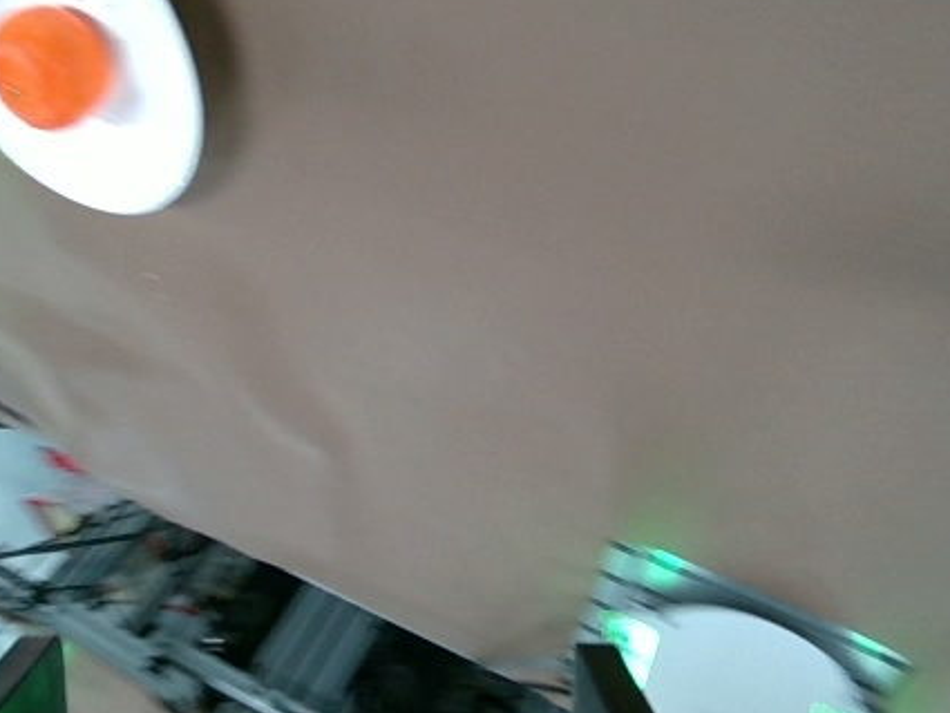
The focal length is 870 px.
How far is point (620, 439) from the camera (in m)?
0.549
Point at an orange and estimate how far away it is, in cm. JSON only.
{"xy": [52, 63], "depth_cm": 50.8}
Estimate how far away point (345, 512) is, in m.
0.764
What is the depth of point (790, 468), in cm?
49.7
